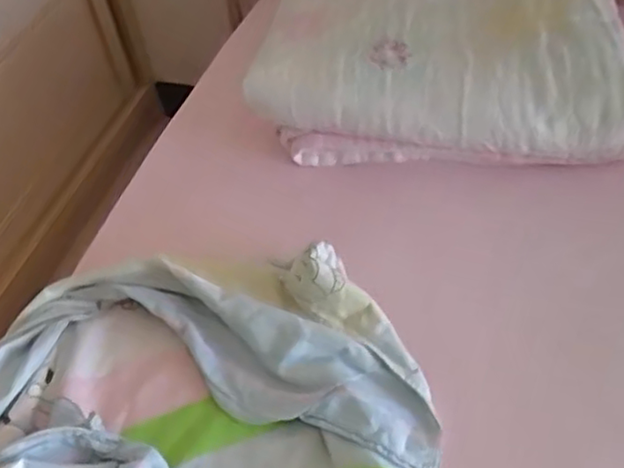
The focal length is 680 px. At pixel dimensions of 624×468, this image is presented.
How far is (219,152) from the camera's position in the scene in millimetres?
751

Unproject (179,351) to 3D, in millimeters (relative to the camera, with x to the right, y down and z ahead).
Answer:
(-122, 108, 626)

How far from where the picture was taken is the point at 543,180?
2.367 feet

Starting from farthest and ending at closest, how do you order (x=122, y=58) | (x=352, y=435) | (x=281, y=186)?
(x=122, y=58) → (x=281, y=186) → (x=352, y=435)

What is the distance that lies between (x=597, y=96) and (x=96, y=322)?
1.665ft

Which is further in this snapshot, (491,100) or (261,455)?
(491,100)

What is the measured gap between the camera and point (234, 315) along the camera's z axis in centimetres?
58.4

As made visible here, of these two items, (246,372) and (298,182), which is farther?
(298,182)

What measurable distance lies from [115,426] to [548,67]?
0.517m

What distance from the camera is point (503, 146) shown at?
697 mm

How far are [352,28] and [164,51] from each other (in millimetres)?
708

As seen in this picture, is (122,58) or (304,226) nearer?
(304,226)

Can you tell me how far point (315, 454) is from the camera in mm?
537

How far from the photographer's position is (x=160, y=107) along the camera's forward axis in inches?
60.98

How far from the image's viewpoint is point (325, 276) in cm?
56.9

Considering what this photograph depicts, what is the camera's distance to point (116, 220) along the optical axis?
0.715 meters

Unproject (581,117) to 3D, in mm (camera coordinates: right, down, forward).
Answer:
(259, -112, 653)

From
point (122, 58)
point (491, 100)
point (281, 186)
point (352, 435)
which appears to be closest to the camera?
point (352, 435)

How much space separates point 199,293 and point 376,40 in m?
0.329

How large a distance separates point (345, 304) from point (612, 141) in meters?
0.329

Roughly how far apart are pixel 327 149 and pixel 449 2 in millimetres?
228

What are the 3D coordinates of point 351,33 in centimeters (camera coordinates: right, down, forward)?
(4.3, -21.8, 74.0)

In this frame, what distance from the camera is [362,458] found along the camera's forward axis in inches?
20.29
